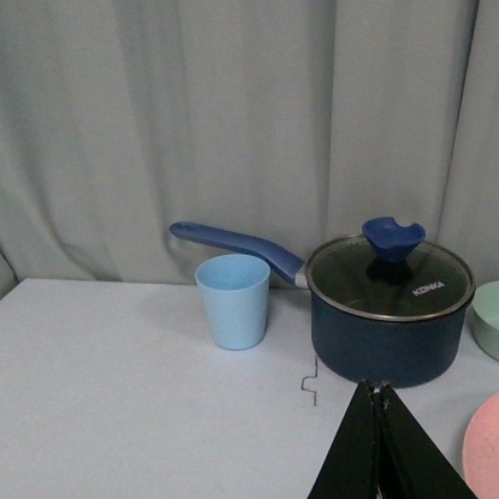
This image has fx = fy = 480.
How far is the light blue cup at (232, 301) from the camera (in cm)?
52.0
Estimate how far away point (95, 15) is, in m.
0.430
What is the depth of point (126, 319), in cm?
56.6
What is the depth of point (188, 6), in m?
0.428
